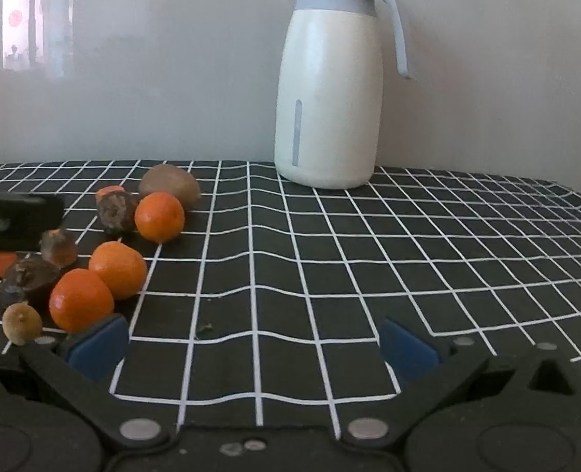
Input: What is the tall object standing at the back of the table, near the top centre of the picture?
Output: A white jug with a blue-grey handle
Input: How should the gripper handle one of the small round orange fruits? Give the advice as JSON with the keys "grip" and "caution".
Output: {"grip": "close gently around the sides of the fruit", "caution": "avoid squeezing hard or knocking the neighbouring fruit so that it rolls away"}
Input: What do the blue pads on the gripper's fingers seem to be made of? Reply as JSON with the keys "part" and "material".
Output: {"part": "blue finger pads", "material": "soft rubber or a similar flexible material"}
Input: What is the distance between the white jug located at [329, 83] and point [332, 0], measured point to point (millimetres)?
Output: 96 millimeters
